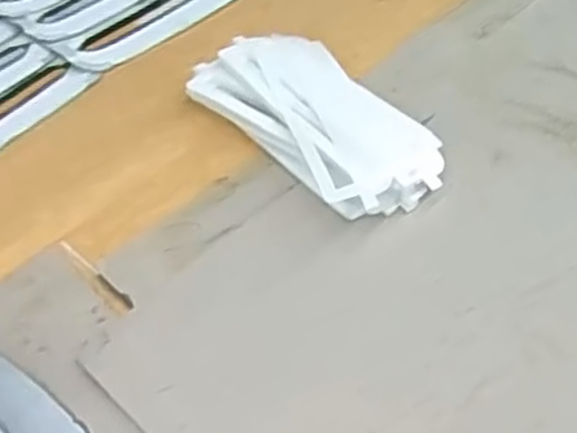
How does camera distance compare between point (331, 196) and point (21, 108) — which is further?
point (21, 108)

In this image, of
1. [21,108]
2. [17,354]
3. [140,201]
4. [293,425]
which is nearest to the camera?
[293,425]

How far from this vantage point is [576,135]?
522mm

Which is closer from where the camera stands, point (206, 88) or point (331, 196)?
point (331, 196)

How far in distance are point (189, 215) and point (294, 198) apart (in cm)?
6.8

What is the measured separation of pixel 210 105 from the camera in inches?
22.52

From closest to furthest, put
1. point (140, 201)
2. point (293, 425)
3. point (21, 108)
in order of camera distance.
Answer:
point (293, 425)
point (140, 201)
point (21, 108)

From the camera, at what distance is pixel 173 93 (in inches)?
23.26

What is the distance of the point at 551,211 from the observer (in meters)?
0.477

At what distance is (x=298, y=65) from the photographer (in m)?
0.561

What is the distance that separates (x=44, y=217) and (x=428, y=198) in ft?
0.802

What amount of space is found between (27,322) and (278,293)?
14.5cm

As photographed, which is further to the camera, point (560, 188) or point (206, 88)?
point (206, 88)

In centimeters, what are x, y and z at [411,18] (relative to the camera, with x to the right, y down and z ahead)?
(9.4, -15.1, 62.8)

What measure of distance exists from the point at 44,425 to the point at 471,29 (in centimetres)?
39.9

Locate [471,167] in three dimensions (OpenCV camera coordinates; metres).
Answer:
(0.115, -0.031, 0.516)

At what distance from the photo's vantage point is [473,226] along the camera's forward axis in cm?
48.1

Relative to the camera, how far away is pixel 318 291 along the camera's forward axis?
463 millimetres

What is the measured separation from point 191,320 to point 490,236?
17.7 cm

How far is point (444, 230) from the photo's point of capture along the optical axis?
48.3 centimetres

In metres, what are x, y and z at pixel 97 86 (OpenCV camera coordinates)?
(-0.139, -0.095, 0.607)

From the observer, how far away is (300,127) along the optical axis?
0.518m

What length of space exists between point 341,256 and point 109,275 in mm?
139
